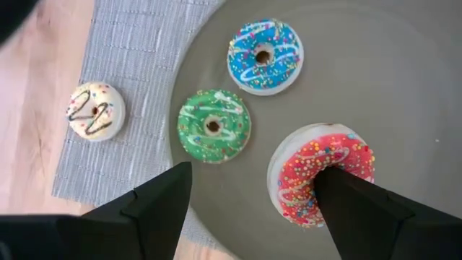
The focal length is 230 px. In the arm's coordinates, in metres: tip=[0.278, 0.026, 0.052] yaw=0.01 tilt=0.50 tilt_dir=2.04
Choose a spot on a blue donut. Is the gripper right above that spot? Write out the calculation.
Blue donut: pixel (265, 47)
Spot straight below the gripper: (266, 167)
Gap right in the image ≈ 0.003 m
Gap up in the image ≈ 0.077 m
Image right, in the arm's axes = (cos(yaw), sin(yaw)) = (cos(0.01), sin(0.01)) = (1.000, 0.010)
Image up, in the arm's axes = (-sin(yaw), cos(yaw)) = (-0.010, 1.000)
Move = gap right · image right + gap up · image up = 0.003 · (1.000, 0.010) + 0.077 · (-0.010, 1.000) = (0.002, 0.077) m
Target = tip + move = (0.278, 0.026) + (0.002, 0.077) = (0.280, 0.103) m
Distance to move = √(0.002² + 0.077²) = 0.077 m
Lined up (within 0.02 m)? 0.077 ≥ 0.02, so no
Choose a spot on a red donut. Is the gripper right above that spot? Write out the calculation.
Red donut: pixel (297, 167)
Spot straight below the gripper: (266, 167)
Gap right in the image ≈ 0.020 m
Gap up in the image ≈ 0.004 m
Image right, in the arm's axes = (cos(yaw), sin(yaw)) = (cos(0.01), sin(0.01)) = (1.000, 0.010)
Image up, in the arm's axes = (-sin(yaw), cos(yaw)) = (-0.010, 1.000)
Move = gap right · image right + gap up · image up = 0.020 · (1.000, 0.010) + 0.004 · (-0.010, 1.000) = (0.020, 0.004) m
Target = tip + move = (0.278, 0.026) + (0.020, 0.004) = (0.298, 0.030) m
Distance to move = √(0.020² + 0.004²) = 0.02040 m
Lined up (within 0.02 m)? 0.02040 ≥ 0.02, so no
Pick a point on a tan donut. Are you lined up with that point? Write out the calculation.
Tan donut: pixel (95, 112)
Spot straight below the gripper: (266, 167)
Gap right in the image ≈ -0.131 m
Gap up in the image ≈ 0.042 m
Image right, in the arm's axes = (cos(yaw), sin(yaw)) = (cos(0.01), sin(0.01)) = (1.000, 0.010)
Image up, in the arm's axes = (-sin(yaw), cos(yaw)) = (-0.010, 1.000)
Move = gap right · image right + gap up · image up = -0.131 · (1.000, 0.010) + 0.042 · (-0.010, 1.000) = (-0.131, 0.041) m
Target = tip + move = (0.278, 0.026) + (-0.131, 0.041) = (0.147, 0.067) m
Distance to move = √((-0.131)² + 0.041²) = 0.137 m
Lined up (within 0.02 m)? 0.137 ≥ 0.02, so no
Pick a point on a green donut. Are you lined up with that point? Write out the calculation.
Green donut: pixel (214, 126)
Spot straight below the gripper: (266, 167)
Gap right in the image ≈ -0.033 m
Gap up in the image ≈ 0.028 m
Image right, in the arm's axes = (cos(yaw), sin(yaw)) = (cos(0.01), sin(0.01)) = (1.000, 0.010)
Image up, in the arm's axes = (-sin(yaw), cos(yaw)) = (-0.010, 1.000)
Move = gap right · image right + gap up · image up = -0.033 · (1.000, 0.010) + 0.028 · (-0.010, 1.000) = (-0.033, 0.028) m
Target = tip + move = (0.278, 0.026) + (-0.033, 0.028) = (0.245, 0.054) m
Distance to move = √((-0.033)² + 0.028²) = 0.043 m
Lined up (within 0.02 m)? 0.043 ≥ 0.02, so no
